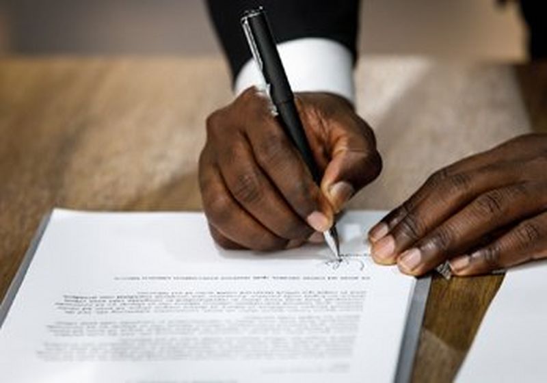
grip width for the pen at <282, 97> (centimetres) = 1
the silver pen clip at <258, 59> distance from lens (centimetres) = 86
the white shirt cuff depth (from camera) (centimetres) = 99
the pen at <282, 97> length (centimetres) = 13
